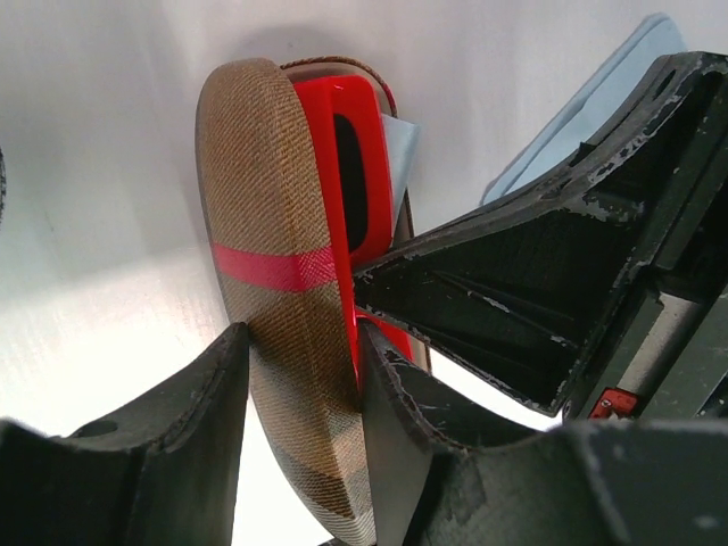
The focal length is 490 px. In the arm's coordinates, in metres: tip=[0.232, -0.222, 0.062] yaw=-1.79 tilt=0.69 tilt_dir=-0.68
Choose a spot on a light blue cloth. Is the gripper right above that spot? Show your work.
Light blue cloth: pixel (655, 40)
Where the gripper would land: (302, 334)
Offset right in the picture ≈ 0.198 m
Offset up in the picture ≈ 0.103 m
Picture right, in the arm's axes = (cos(yaw), sin(yaw)) = (cos(-1.79), sin(-1.79)) = (-0.217, -0.976)
Picture up, in the arm's axes = (-sin(yaw), cos(yaw)) = (0.976, -0.217)
Move = offset right · picture right + offset up · picture up = 0.198 · (-0.217, -0.976) + 0.103 · (0.976, -0.217) = (0.058, -0.216) m
Goal = tip + move = (0.232, -0.222) + (0.058, -0.216) = (0.290, -0.438) m
Length of the move = √(0.058² + (-0.216)²) = 0.224 m
Lined up (within 0.02 m)? 0.224 ≥ 0.02, so no
